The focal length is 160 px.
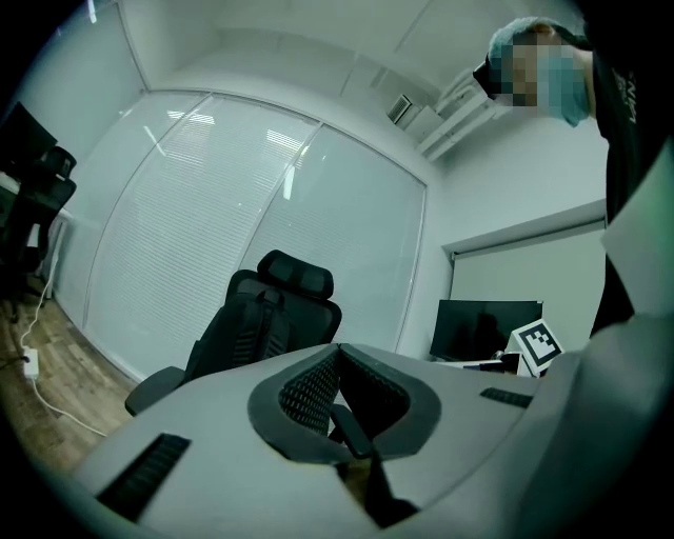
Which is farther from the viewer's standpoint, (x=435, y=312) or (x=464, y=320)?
(x=435, y=312)

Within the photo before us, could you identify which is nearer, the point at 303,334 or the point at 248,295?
the point at 248,295

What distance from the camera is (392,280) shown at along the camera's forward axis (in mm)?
1128

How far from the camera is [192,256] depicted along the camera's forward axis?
72.4cm

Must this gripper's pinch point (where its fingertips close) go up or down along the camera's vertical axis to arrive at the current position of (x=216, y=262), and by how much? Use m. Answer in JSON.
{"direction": "up", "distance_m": 0.084}

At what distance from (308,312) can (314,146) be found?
3.935ft

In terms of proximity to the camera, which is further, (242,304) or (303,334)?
(303,334)

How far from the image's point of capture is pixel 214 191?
31.35 inches

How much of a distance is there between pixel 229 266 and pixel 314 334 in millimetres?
595

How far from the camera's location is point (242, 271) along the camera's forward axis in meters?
0.653

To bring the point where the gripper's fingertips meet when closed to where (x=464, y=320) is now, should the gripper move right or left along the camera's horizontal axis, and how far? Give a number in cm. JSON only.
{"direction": "right", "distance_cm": 74.4}

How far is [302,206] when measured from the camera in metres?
0.974

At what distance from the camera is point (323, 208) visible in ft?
3.344

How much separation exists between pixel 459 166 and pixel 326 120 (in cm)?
149.2

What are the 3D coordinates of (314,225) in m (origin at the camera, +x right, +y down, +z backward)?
(-0.140, -0.269, -0.986)

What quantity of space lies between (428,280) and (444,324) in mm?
439

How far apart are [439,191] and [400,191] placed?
0.591 meters

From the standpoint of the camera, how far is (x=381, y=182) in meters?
1.213

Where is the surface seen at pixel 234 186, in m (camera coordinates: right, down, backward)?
(-0.644, -0.515, -0.842)

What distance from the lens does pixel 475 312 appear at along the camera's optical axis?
0.712 metres

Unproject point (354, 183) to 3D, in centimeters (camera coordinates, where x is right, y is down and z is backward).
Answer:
(13.7, -64.4, -112.4)

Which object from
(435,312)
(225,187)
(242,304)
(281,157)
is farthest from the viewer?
(435,312)

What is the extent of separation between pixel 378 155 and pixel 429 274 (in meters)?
1.156

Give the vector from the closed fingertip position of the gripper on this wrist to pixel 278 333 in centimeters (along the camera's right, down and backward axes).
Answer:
(-21.0, 17.5, -40.6)

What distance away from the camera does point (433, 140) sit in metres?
1.225

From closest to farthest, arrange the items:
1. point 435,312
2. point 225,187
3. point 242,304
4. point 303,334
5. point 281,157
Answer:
1. point 242,304
2. point 303,334
3. point 225,187
4. point 281,157
5. point 435,312

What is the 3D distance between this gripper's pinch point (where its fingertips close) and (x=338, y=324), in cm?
66.9
